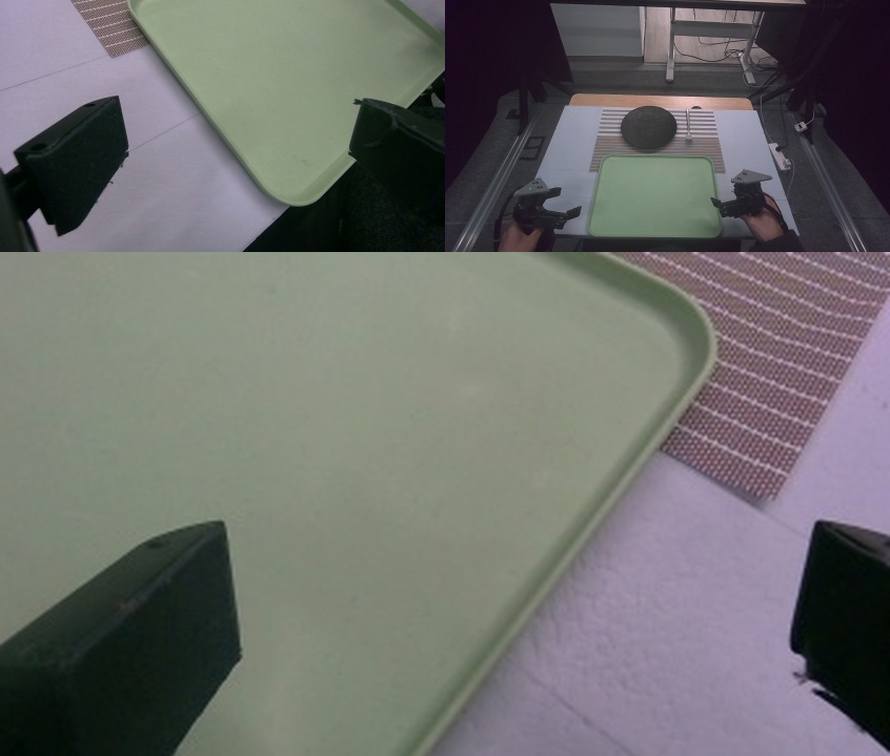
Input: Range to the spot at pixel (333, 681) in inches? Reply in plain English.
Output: The depth is 6.5 inches.
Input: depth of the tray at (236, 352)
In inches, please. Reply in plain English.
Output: I'd estimate 8.9 inches.
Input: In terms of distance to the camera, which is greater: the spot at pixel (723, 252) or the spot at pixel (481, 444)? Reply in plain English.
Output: The spot at pixel (723, 252) is farther.
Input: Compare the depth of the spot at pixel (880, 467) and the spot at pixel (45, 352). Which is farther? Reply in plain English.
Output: It's the spot at pixel (45, 352).
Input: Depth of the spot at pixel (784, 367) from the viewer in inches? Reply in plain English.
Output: Estimated at 8.4 inches.
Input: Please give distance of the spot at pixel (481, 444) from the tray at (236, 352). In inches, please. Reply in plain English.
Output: Looks like 4.2 inches.
